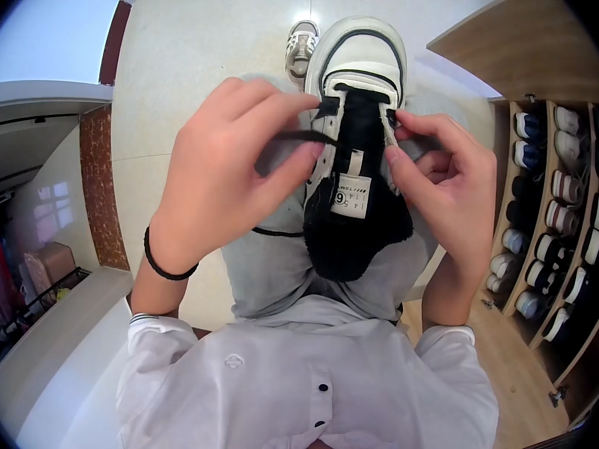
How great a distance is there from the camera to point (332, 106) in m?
0.16

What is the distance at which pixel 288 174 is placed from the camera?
0.480ft

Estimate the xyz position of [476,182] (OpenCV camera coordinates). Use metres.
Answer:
(0.117, -0.028, 0.118)

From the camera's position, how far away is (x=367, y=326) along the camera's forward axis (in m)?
0.35

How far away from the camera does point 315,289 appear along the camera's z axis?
394 mm

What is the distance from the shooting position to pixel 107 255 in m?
0.89

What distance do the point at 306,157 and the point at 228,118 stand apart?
5.7 centimetres

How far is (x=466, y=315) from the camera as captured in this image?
25.1 cm

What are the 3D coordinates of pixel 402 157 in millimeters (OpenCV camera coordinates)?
(76, -49, 152)

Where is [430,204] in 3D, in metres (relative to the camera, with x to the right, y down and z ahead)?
(0.094, -0.014, 0.146)

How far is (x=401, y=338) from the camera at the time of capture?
0.922ft

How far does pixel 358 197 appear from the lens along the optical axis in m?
0.21

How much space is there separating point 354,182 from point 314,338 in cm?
20.9

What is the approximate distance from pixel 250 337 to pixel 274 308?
0.09 meters

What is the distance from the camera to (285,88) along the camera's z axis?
0.18 m

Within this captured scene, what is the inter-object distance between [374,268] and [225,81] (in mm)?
266
